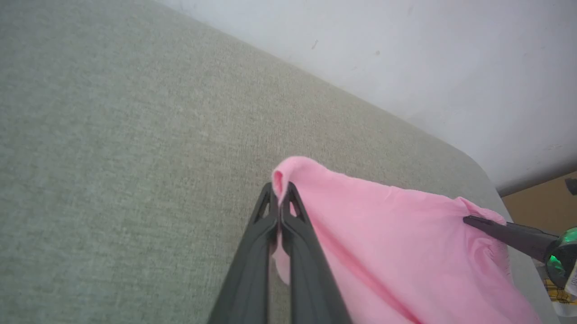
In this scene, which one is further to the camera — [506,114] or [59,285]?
[506,114]

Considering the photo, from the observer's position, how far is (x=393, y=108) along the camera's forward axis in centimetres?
57.3

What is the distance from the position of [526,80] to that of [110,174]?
76.7 centimetres

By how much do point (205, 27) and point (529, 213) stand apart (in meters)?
1.176

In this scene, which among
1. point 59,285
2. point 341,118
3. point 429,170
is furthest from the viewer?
point 429,170

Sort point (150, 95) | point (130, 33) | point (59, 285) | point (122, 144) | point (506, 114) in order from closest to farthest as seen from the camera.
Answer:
point (59, 285)
point (122, 144)
point (150, 95)
point (130, 33)
point (506, 114)

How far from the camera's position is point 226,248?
0.490 ft

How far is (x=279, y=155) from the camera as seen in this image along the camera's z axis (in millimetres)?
212

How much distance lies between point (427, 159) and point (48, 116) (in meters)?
0.467

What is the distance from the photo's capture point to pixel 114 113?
0.160 metres

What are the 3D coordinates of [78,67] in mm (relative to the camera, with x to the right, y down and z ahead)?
(-163, -71, 168)

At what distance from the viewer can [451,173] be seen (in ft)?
1.317

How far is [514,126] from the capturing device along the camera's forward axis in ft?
1.946

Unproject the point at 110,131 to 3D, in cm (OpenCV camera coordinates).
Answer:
(-12.2, -1.8, 15.2)

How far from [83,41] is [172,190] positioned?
0.161 metres

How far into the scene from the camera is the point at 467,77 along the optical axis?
48.4cm

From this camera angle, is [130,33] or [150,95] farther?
[130,33]

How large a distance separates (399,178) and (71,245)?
0.320 m

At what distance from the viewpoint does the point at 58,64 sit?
0.162 metres

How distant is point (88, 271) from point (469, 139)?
0.855 meters

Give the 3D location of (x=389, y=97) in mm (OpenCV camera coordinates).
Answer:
(256, -148, 543)

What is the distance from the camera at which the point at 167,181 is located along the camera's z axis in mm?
152
